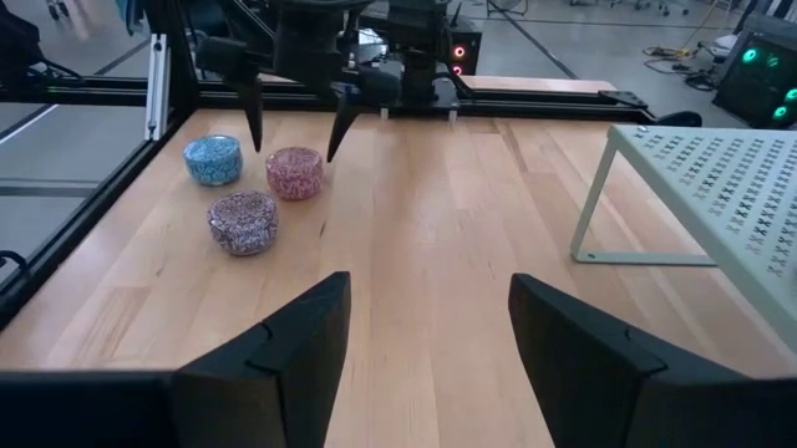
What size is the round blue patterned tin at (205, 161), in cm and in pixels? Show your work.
True size ≈ 5.7 cm
Edge pixels: (187, 164), (240, 156)
Apparent size = √((240 - 187)² + (164 - 156)²) = 54 px
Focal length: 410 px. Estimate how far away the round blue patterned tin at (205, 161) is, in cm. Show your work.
Depth = focal length × true size / apparent size = 410 × 5.7 / 54 = 43.3 cm
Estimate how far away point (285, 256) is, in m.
0.385
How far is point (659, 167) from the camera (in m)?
0.276
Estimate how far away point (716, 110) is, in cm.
285.1
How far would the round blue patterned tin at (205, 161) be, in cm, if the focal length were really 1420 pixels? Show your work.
Depth = focal length × true size / apparent size = 1420 × 5.7 / 54 = 149.9 cm
